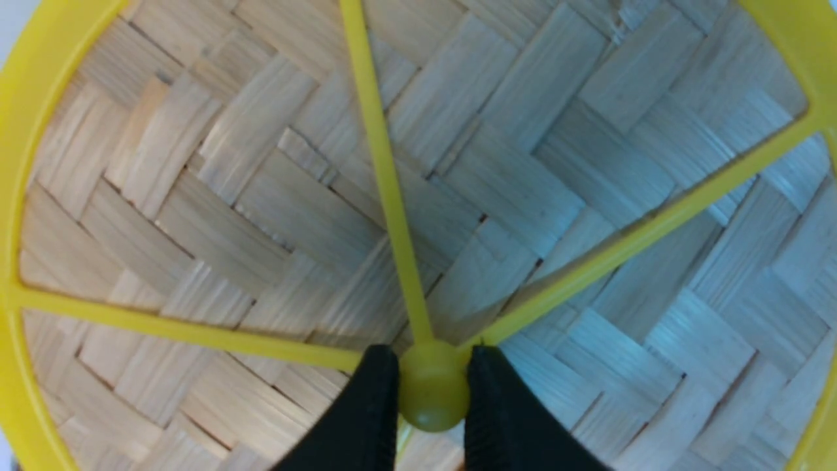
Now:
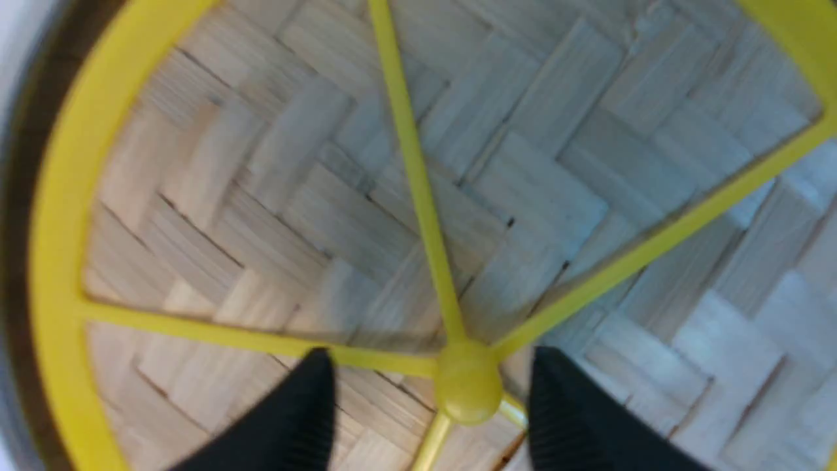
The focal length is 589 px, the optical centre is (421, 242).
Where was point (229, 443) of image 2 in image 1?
on the gripper
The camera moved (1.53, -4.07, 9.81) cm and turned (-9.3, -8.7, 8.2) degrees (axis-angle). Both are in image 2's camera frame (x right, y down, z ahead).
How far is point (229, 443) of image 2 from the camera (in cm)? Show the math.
Match in image 1: it moves with the camera, so can't triangulate
Depth ≈ 7.9 cm
